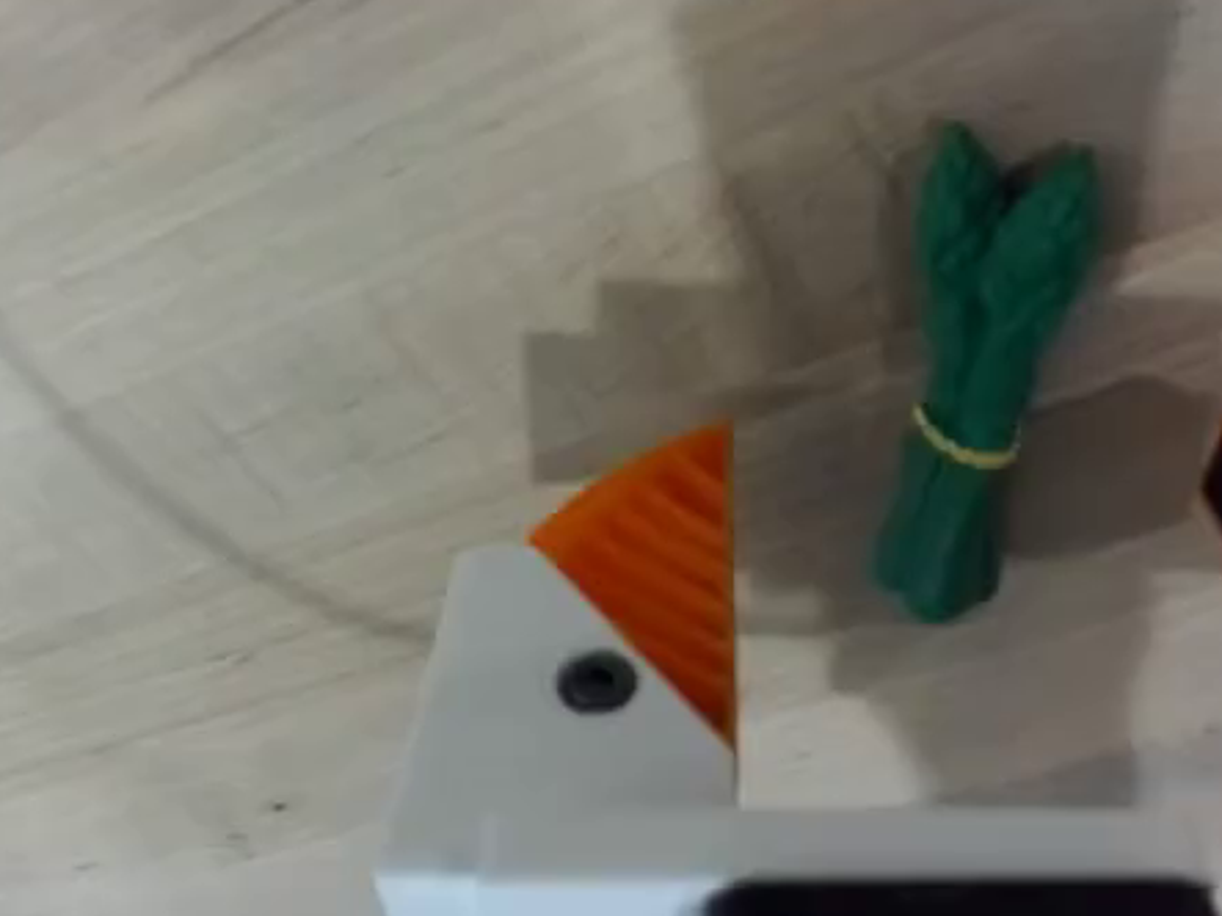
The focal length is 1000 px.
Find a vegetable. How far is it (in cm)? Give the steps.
Position in the image: (980, 371)
Edge pixels: (950, 620), (1015, 161)
Apparent span = sqrt((1015 - 950)**2 + (620 - 161)**2) = 464 px
Physical span ~ 9.1 cm
Distance from the camera = focal length * physical span / apparent span = 1000 * 9.1 / 464 = 19.6 cm
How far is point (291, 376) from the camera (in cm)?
20.3
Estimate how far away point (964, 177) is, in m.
0.173
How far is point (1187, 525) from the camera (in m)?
0.217
